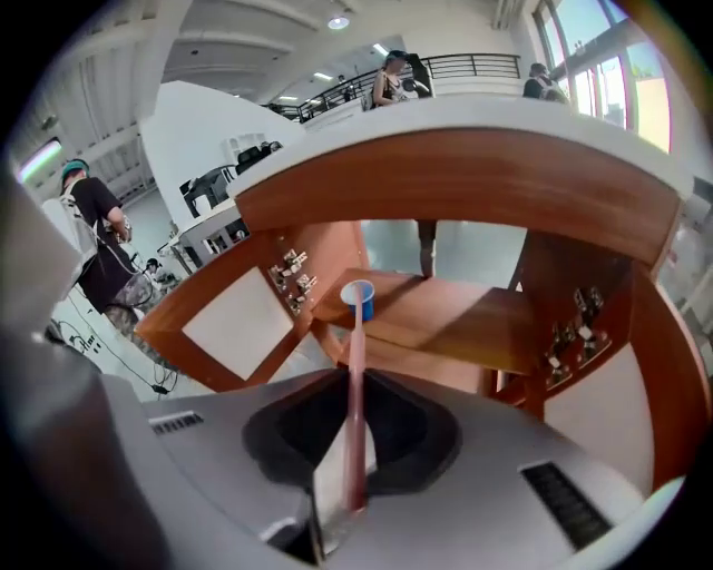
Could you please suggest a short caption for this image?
A gripper's view of an open wooden cabinet in a bright, busy workspace.
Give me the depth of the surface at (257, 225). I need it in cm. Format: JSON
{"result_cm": 25.2}
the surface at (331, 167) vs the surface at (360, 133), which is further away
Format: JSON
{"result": "surface at (331, 167)"}
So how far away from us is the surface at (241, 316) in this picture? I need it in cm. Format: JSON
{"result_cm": 27.3}
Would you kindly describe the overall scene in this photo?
A wide-angle camera looks into an open wooden cabinet with a light countertop, and a blue container sits inside it. Around it is a bright white room with a high ceiling, large windows and a black railing. A few people wearing caps are standing in the background.
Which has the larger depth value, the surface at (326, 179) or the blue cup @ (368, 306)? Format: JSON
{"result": "blue cup @ (368, 306)"}
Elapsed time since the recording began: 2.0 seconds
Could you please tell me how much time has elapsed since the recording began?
The elapsed time is 2.0 seconds.
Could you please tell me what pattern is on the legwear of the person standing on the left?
It has a camouflage-style pattern.
